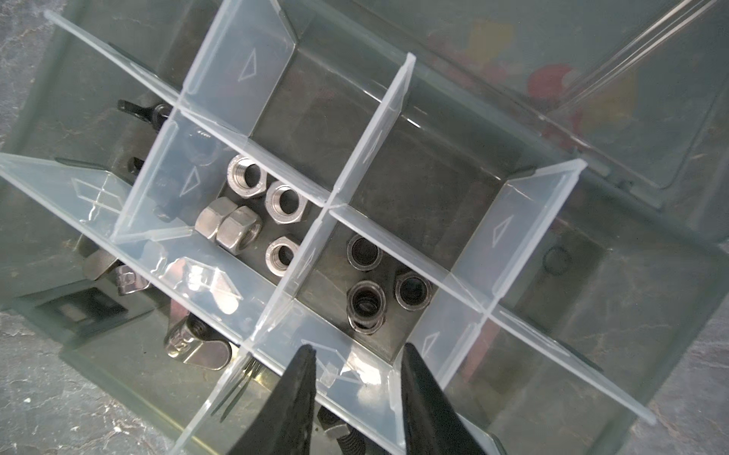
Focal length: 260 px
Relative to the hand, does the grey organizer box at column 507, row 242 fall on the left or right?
Right for the grey organizer box at column 507, row 242.

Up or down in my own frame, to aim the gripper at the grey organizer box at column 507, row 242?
Move up.

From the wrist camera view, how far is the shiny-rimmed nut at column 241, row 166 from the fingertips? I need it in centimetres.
I estimate 12.2 centimetres.

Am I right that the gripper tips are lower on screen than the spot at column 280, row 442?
No.

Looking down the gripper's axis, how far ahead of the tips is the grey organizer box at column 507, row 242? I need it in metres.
Still 0.031 metres.

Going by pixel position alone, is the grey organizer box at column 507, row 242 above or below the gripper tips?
In the camera image, the grey organizer box at column 507, row 242 is above the gripper tips.

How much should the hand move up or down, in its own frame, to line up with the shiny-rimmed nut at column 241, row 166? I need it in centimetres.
Move the gripper 4.6 centimetres up.

